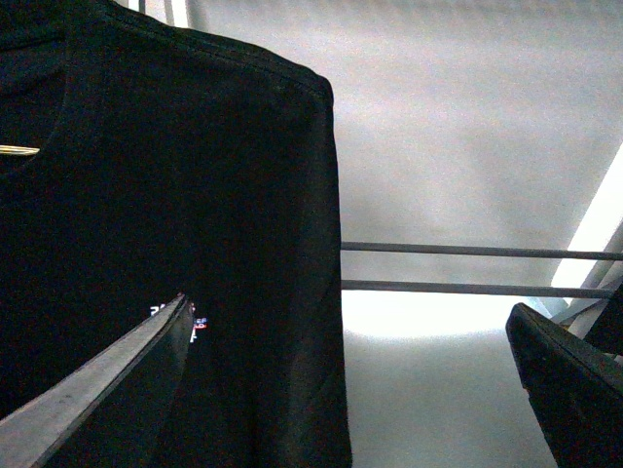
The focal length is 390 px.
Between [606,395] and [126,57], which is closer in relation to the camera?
[606,395]

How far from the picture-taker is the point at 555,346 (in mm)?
82

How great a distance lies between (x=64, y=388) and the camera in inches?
2.60

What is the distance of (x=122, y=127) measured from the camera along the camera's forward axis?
0.18 m

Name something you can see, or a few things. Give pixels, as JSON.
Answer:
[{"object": "black T-shirt", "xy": [196, 196]}]

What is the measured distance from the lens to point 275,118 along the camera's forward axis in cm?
20.5

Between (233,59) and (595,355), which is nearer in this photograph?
(595,355)

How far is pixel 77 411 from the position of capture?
0.06 meters

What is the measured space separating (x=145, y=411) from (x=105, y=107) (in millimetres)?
152

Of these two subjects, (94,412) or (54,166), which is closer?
(94,412)

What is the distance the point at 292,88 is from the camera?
0.20 meters

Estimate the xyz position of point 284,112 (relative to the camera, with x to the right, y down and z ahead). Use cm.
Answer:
(-1.4, -6.7, 20.5)

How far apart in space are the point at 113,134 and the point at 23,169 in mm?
44

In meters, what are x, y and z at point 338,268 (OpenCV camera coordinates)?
(0.017, 0.018, 0.242)

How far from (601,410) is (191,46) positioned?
20.1cm

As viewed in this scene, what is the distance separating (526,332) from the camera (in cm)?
9.2

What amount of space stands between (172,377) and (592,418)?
8.6cm

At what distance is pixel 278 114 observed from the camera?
0.20 m
